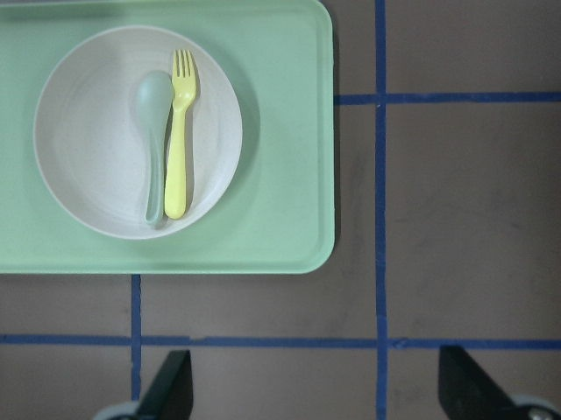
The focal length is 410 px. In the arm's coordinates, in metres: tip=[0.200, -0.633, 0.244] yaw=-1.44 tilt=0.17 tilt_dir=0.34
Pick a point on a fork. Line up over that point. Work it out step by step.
Fork: pixel (184, 78)
Spot straight below the gripper: (306, 284)
Offset right in the picture ~ -0.113 m
Offset up in the picture ~ 0.205 m
Picture right, in the arm's axes = (cos(yaw), sin(yaw)) = (cos(-1.44), sin(-1.44)) = (0.130, -0.991)
Picture up, in the arm's axes = (-sin(yaw), cos(yaw)) = (0.991, 0.130)
Move = offset right * picture right + offset up * picture up = -0.113 * (0.130, -0.991) + 0.205 * (0.991, 0.130) = (0.188, 0.139) m
Goal = tip + move = (0.200, -0.633) + (0.188, 0.139) = (0.388, -0.494) m
Distance to move = sqrt(0.188**2 + 0.139**2) = 0.234 m
Lined up before the move (within 0.02 m)? 0.234 >= 0.02, so no
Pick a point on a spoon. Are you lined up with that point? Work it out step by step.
Spoon: pixel (154, 94)
Spot straight below the gripper: (306, 284)
Offset right in the picture ~ -0.145 m
Offset up in the picture ~ 0.193 m
Picture right, in the arm's axes = (cos(yaw), sin(yaw)) = (cos(-1.44), sin(-1.44)) = (0.130, -0.991)
Picture up, in the arm's axes = (-sin(yaw), cos(yaw)) = (0.991, 0.130)
Move = offset right * picture right + offset up * picture up = -0.145 * (0.130, -0.991) + 0.193 * (0.991, 0.130) = (0.172, 0.169) m
Goal = tip + move = (0.200, -0.633) + (0.172, 0.169) = (0.372, -0.464) m
Distance to move = sqrt(0.172**2 + 0.169**2) = 0.241 m
Lined up (within 0.02 m)? 0.241 >= 0.02, so no
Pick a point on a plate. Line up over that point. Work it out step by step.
Plate: pixel (92, 157)
Spot straight below the gripper: (306, 284)
Offset right in the picture ~ -0.211 m
Offset up in the picture ~ 0.133 m
Picture right, in the arm's axes = (cos(yaw), sin(yaw)) = (cos(-1.44), sin(-1.44)) = (0.130, -0.991)
Picture up, in the arm's axes = (-sin(yaw), cos(yaw)) = (0.991, 0.130)
Move = offset right * picture right + offset up * picture up = -0.211 * (0.130, -0.991) + 0.133 * (0.991, 0.130) = (0.104, 0.226) m
Goal = tip + move = (0.200, -0.633) + (0.104, 0.226) = (0.304, -0.407) m
Distance to move = sqrt(0.104**2 + 0.226**2) = 0.249 m
Lined up before the move (within 0.02 m)? 0.249 >= 0.02, so no
